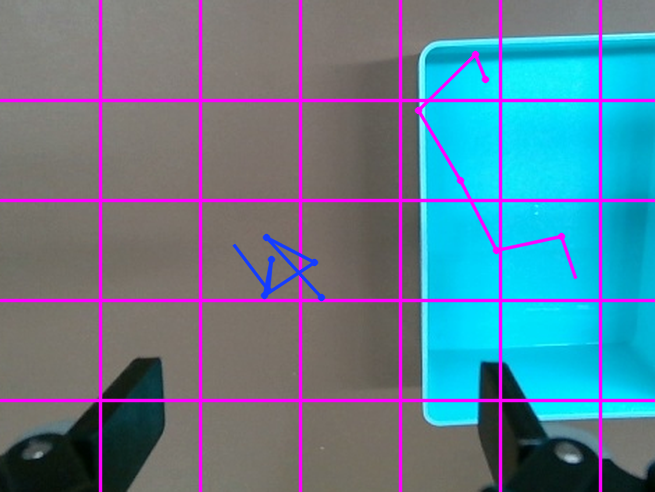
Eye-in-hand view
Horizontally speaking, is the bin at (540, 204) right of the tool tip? yes
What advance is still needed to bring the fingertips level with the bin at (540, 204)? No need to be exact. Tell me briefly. Looks like 0.35 m.
